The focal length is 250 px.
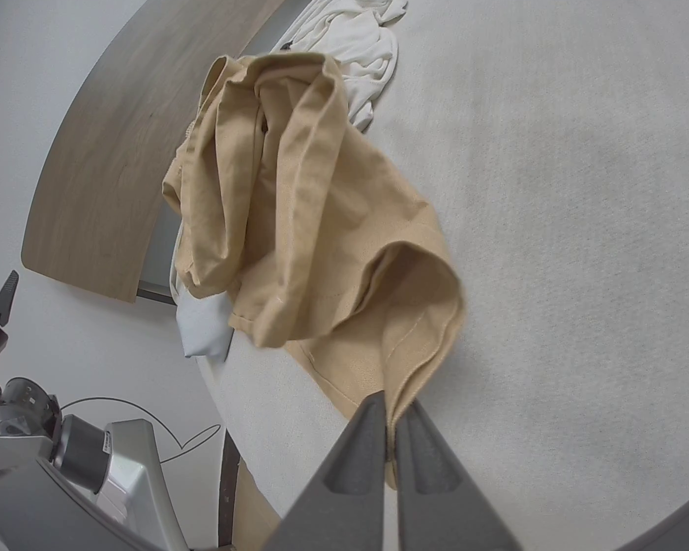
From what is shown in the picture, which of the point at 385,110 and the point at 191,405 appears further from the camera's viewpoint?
the point at 191,405

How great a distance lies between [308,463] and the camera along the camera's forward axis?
0.148 metres

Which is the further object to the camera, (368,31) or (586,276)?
(368,31)

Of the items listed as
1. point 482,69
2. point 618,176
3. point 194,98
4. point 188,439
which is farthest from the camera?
point 188,439

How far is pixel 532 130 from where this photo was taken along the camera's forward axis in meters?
0.089

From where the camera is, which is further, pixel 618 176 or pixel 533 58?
pixel 533 58

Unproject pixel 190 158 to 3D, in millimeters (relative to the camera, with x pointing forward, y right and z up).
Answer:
(185, -129, 93)

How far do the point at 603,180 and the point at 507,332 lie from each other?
7.4 centimetres

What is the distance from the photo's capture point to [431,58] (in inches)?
5.90

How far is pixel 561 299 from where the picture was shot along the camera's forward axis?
72 mm

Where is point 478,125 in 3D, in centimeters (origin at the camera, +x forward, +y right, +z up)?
(11.2, 7.0, 8.2)

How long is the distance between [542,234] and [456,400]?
77mm

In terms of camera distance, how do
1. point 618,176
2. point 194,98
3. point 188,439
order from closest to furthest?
point 618,176 → point 194,98 → point 188,439

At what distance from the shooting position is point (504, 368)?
0.083 m

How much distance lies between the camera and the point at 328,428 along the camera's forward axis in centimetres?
14.0

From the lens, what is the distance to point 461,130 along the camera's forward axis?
0.120 meters

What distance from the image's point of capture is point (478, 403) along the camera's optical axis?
0.284ft

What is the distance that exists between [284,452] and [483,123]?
0.253 meters

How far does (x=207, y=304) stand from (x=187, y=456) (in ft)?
3.541

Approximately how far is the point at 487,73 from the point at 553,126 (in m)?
0.063

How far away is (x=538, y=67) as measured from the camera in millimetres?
87

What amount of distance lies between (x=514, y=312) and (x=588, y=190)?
5.9 cm

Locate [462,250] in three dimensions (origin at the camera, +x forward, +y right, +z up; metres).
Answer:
(0.107, 0.053, 0.011)
